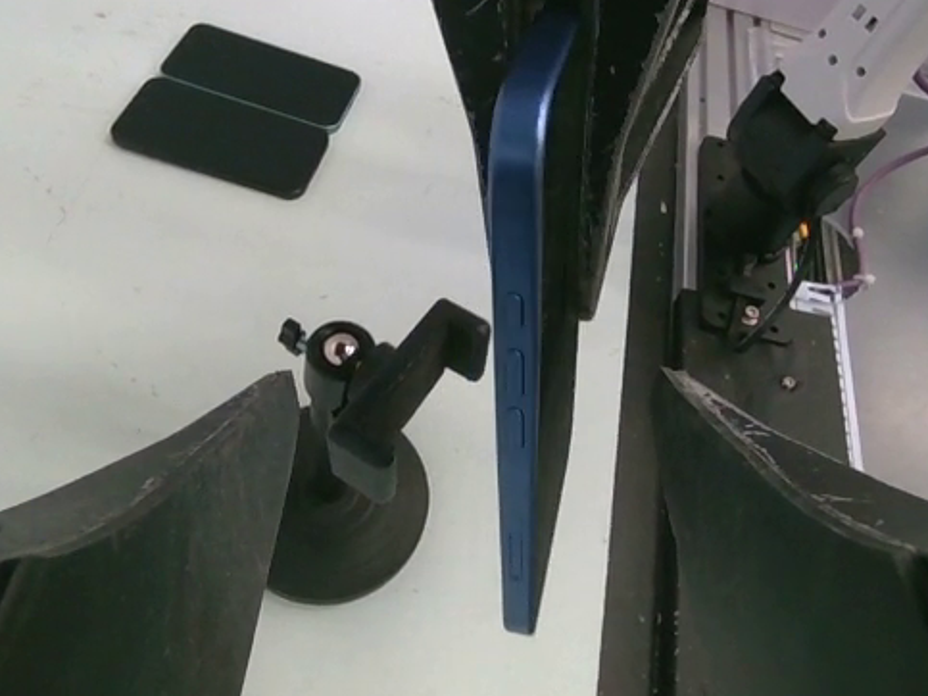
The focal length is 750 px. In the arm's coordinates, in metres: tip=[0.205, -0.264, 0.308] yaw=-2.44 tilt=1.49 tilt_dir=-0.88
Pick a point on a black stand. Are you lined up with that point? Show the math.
Black stand: pixel (375, 529)
Where the gripper would land, going straight down: (473, 374)
Gap right in the image ~ -0.012 m
Gap up in the image ~ 0.054 m, ignoring height (the point only appears below the landing spot because of the viewpoint)
Image right, in the arm's axes = (cos(yaw), sin(yaw)) = (cos(-2.44), sin(-2.44)) = (-0.764, -0.645)
Image up, in the arm's axes = (-sin(yaw), cos(yaw)) = (0.645, -0.764)
Move = gap right * image right + gap up * image up = -0.012 * (-0.764, -0.645) + 0.054 * (0.645, -0.764) = (0.044, -0.034) m
New position = tip + move = (0.205, -0.264) + (0.044, -0.034) = (0.249, -0.298) m
Length of the move = sqrt(0.044**2 + (-0.034)**2) = 0.056 m
Lined up (within 0.02 m)? 0.056 >= 0.02, so no
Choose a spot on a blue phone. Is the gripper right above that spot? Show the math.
Blue phone: pixel (525, 97)
Where the gripper would land, going straight down: (473, 374)
Gap right in the image ~ 0.002 m
Gap up in the image ~ 0.029 m
Image right, in the arm's axes = (cos(yaw), sin(yaw)) = (cos(-2.44), sin(-2.44)) = (-0.764, -0.645)
Image up, in the arm's axes = (-sin(yaw), cos(yaw)) = (0.645, -0.764)
Move = gap right * image right + gap up * image up = 0.002 * (-0.764, -0.645) + 0.029 * (0.645, -0.764) = (0.017, -0.023) m
New position = tip + move = (0.205, -0.264) + (0.017, -0.023) = (0.222, -0.287) m
Length of the move = sqrt(0.017**2 + (-0.023)**2) = 0.029 m
Lined up (within 0.02 m)? 0.029 >= 0.02, so no
